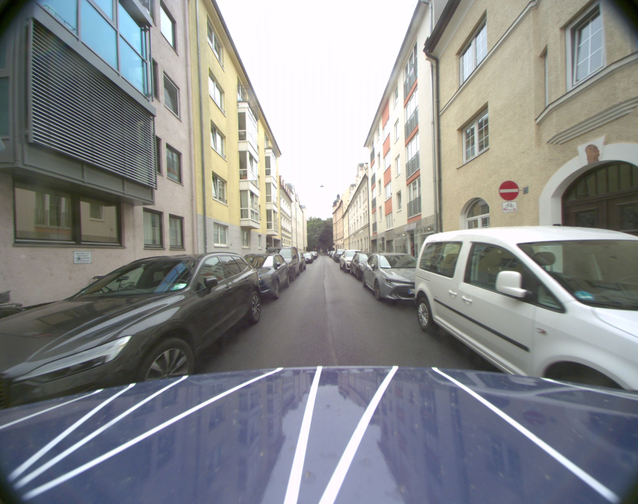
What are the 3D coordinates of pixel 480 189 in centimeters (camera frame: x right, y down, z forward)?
(590, -238, 824)

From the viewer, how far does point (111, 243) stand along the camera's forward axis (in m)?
6.40

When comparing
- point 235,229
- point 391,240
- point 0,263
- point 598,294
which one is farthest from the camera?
point 391,240

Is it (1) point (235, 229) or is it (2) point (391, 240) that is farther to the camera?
(2) point (391, 240)

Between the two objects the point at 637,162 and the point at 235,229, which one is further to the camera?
the point at 235,229

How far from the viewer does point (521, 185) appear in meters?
6.47

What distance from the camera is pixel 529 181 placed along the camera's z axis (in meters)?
6.26

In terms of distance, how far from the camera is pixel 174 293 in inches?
162

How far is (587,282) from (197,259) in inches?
454

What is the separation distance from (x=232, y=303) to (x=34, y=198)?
5.15 metres

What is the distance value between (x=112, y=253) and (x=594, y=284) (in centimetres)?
964

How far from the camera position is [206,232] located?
36.1 feet

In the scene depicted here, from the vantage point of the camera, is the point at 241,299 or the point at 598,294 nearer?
the point at 598,294

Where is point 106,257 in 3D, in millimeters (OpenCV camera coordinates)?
(-5701, 83, 5974)

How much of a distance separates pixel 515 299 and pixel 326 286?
348 inches

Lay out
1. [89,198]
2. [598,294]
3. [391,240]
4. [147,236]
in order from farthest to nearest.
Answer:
[391,240] → [147,236] → [89,198] → [598,294]

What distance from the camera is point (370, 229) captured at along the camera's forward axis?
92.1ft

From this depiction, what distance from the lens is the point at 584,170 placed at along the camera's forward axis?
193 inches

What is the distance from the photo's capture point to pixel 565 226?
5608 mm

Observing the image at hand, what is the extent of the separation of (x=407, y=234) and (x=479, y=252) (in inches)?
535

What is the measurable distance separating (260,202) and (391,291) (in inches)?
671

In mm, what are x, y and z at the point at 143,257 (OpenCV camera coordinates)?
(-5667, 99, 7177)

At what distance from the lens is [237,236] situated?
1493 cm
